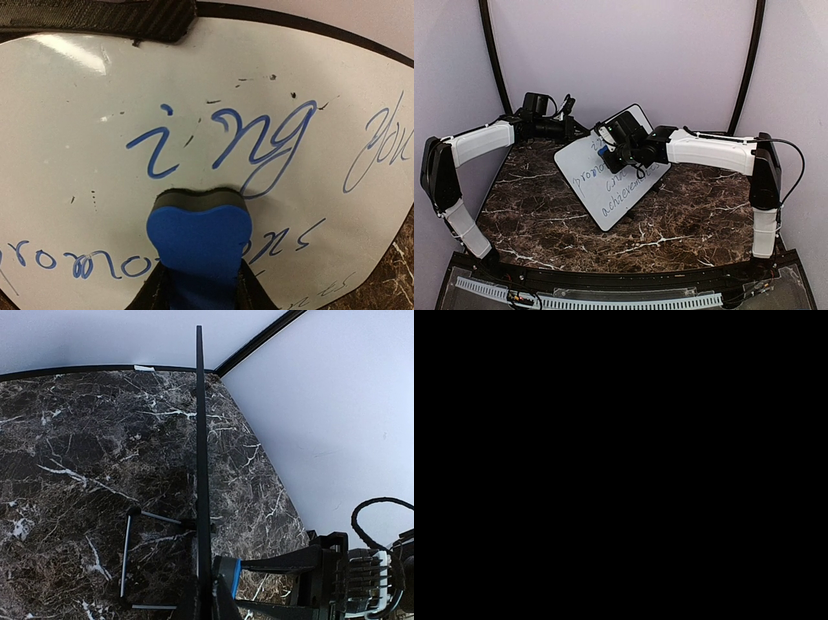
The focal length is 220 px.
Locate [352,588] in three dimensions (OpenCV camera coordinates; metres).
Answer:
(0.075, 0.061, 0.080)

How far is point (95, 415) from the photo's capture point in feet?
1.172

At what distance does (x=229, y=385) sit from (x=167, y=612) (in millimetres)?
782

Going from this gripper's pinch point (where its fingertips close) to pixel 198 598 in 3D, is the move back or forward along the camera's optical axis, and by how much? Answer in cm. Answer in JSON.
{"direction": "back", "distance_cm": 2.1}

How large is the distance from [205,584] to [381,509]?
826 mm

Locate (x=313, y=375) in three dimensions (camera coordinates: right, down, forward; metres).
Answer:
(0.372, -0.302, 0.630)

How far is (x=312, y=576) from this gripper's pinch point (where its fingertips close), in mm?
124

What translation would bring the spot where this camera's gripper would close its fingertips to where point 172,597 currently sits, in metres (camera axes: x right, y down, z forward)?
(-0.049, 0.157, 0.220)

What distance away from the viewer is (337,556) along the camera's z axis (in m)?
0.153

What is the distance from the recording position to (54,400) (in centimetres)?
30.9

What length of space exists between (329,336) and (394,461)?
460 millimetres

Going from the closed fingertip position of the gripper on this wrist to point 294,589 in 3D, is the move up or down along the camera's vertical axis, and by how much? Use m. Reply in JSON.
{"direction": "down", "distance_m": 0.073}

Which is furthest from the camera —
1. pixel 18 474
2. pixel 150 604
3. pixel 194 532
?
pixel 194 532

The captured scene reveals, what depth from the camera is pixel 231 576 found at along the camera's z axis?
0.484 feet

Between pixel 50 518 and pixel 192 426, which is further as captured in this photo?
pixel 192 426

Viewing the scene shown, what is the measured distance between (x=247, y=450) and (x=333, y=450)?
12.27 inches

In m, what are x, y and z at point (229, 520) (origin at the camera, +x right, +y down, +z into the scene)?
(0.062, 0.121, 0.476)

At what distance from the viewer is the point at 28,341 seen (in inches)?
9.73

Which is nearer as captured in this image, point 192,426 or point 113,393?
point 113,393

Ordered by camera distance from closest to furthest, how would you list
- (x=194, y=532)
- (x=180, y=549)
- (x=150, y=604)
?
(x=150, y=604)
(x=180, y=549)
(x=194, y=532)

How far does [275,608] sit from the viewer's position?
143mm

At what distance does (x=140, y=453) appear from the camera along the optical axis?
39.3 cm

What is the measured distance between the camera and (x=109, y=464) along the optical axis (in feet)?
1.118

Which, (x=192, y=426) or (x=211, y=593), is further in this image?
(x=192, y=426)

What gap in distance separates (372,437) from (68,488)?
0.809 m

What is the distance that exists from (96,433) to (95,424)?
1.9cm

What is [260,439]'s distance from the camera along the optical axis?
81.5 cm
